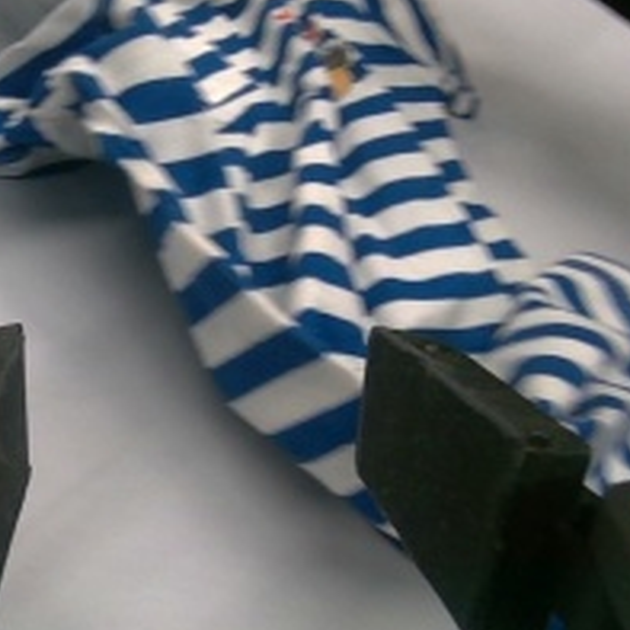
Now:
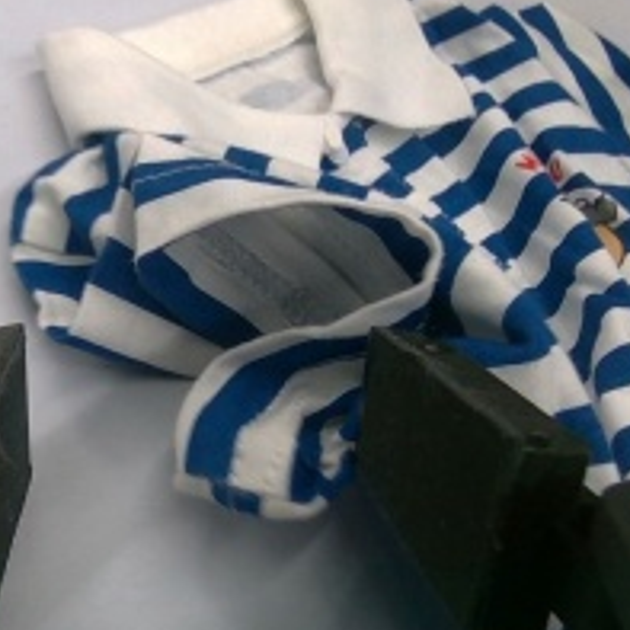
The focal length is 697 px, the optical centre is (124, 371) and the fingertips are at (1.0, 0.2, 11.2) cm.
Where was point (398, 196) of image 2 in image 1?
[184, 37]
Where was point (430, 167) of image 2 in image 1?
[216, 22]
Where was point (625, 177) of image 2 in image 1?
[367, 37]
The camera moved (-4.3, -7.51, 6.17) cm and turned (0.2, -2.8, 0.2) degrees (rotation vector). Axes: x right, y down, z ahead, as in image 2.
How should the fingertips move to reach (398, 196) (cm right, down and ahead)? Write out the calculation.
Match in image 1: (184, 37)
Lens distortion: small
Without the rotation = (184, 37) rotated by (-0.2, 2.8, -0.2) degrees = (217, 38)
Parallax in x = 217 - 398 = -181 px
Pixels from centre = 217 - 124 = 93 px
Depth = (focal length · move right - pixels from centre · move ahead) / parallax = (697 · (-4.3) - 93 · 6.17) / (-181) = (-2997.1 - 573.81) / (-181) = -3570.91 / (-181) = 19.7 cm
Right of the camera = (x - centre x) · depth / focal length = (398 - 124) · 19.7 / 697 = 7.7 cm
Down from the camera = (y - centre y) · depth / focal length = (196 - 371) · 19.7 / 697 = -4.9 cm
Offset = (right, down, depth) - fingertips = (7.7, -4.9, 19.7) - (1.0, 0.2, 11.2) = (6.7, -5.1, 8.5) cm
Between the fingers? no
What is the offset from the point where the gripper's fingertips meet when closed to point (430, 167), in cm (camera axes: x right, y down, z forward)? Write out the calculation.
Match in image 1: (216, 22)
Lens distortion: small
Without the rotation = (216, 22) rotated by (-0.2, 2.8, -0.2) degrees = (249, 22)
Parallax in x = 249 - 430 = -181 px
Pixels from centre = 249 - 124 = 125 px
Depth = (focal length · move right - pixels from centre · move ahead) / parallax = (697 · (-4.3) - 125 · 6.17) / (-181) = (-2997.1 - 771.25) / (-181) = -3768.35 / (-181) = 20.8 cm
Right of the camera = (x - centre x) · depth / focal length = (430 - 124) · 20.8 / 697 = 9.1 cm
Down from the camera = (y - centre y) · depth / focal length = (167 - 371) · 20.8 / 697 = -6.1 cm
Offset = (right, down, depth) - fingertips = (9.1, -6.1, 20.8) - (1.0, 0.2, 11.2) = (8.1, -6.3, 9.6) cm
Between the fingers? no
